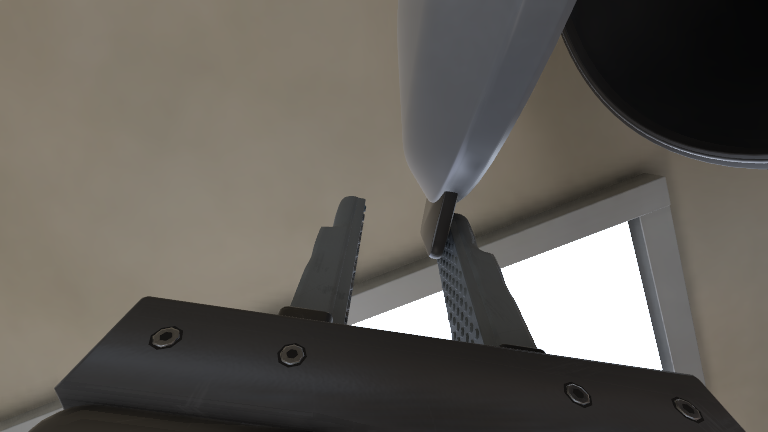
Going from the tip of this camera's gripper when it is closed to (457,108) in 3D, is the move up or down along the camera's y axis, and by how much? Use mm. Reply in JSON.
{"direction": "up", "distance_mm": 31}

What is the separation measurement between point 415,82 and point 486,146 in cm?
2.9

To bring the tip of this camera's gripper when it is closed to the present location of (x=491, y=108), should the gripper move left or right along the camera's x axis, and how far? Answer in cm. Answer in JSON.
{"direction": "right", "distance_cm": 1.7}

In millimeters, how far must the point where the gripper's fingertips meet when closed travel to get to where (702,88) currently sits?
230

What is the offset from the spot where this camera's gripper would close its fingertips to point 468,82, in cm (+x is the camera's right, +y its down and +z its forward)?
(1.1, -3.4, -7.5)

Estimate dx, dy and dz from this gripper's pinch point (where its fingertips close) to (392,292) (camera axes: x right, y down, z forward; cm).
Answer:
(0.3, 9.8, 29.6)

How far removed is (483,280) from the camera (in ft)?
0.349

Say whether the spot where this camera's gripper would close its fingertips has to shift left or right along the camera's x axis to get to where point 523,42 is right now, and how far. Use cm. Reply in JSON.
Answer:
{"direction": "right", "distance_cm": 1.9}

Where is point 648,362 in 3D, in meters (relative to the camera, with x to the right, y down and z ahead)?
(0.403, 0.223, 0.513)

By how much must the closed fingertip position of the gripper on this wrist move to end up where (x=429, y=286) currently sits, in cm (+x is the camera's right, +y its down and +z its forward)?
(5.2, 9.0, 29.5)

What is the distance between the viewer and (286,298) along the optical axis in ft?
1.601

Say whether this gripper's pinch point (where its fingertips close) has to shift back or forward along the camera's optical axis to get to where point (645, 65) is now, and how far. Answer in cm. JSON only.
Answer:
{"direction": "forward", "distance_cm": 8.9}

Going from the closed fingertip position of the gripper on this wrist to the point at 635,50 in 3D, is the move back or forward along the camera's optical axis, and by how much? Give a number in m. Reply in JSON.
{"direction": "forward", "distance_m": 0.094}

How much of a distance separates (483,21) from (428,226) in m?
0.092

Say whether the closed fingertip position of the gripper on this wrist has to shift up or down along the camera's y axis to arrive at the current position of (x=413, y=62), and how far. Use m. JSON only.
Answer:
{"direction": "up", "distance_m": 0.048}

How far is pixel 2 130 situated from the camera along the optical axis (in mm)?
424

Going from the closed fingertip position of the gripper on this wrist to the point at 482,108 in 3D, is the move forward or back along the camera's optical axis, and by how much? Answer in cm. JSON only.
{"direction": "back", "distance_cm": 7.5}

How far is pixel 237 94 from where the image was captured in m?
0.417

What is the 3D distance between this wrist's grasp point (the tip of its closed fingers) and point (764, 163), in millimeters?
168

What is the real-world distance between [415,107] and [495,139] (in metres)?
0.030
